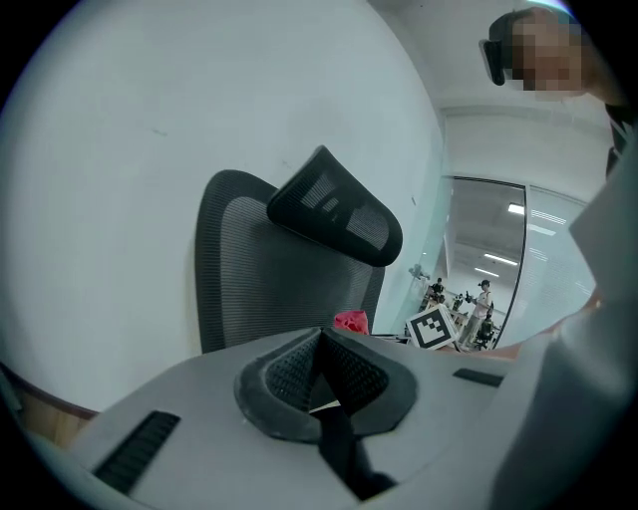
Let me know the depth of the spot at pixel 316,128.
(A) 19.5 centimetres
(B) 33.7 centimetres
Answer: B
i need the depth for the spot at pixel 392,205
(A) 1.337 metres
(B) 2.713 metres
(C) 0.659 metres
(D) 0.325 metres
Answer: C
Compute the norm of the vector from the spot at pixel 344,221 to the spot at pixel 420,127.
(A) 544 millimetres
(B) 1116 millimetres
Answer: B
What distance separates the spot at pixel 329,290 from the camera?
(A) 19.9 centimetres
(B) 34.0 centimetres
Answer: B
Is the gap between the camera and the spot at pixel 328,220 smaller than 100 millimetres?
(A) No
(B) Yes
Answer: A
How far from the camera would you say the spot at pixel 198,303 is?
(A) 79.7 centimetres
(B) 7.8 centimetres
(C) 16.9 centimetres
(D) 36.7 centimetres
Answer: C
